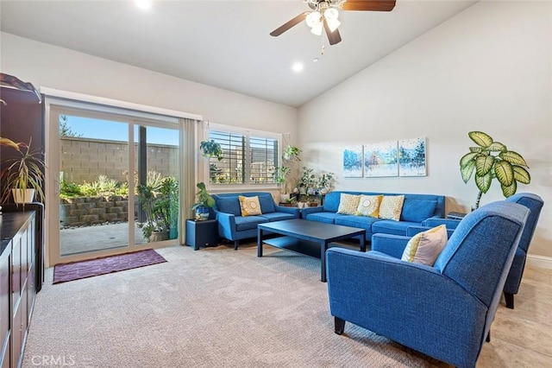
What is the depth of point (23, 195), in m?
2.543
